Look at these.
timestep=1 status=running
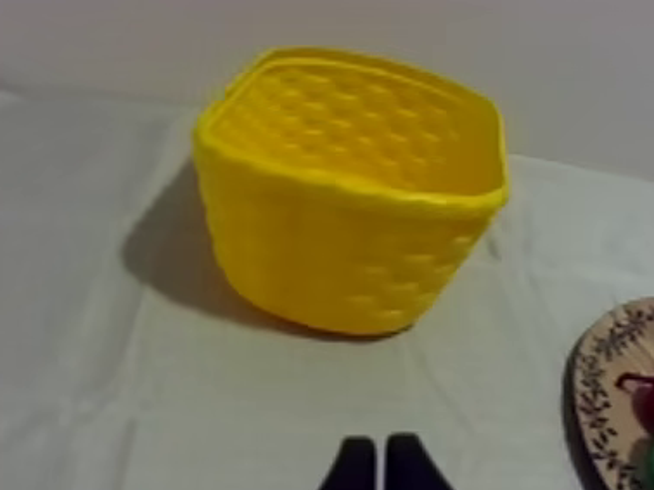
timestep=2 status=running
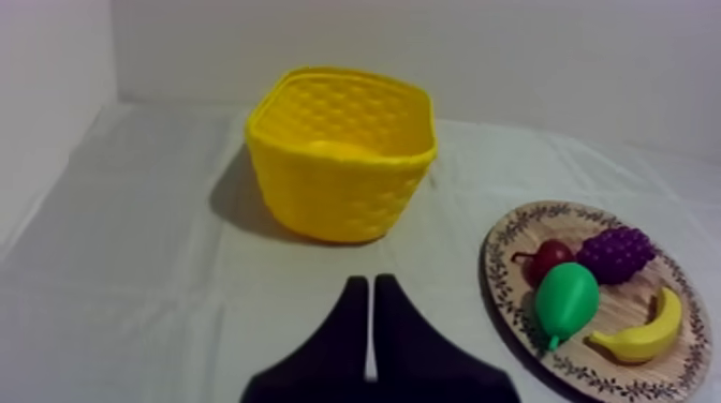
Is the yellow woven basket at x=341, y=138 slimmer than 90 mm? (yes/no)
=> No.
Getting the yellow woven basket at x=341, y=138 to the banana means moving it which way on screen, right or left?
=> Right.
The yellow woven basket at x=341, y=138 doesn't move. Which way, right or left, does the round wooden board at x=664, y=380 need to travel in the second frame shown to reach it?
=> Left.
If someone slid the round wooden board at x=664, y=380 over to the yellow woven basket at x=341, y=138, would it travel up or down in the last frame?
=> Up.
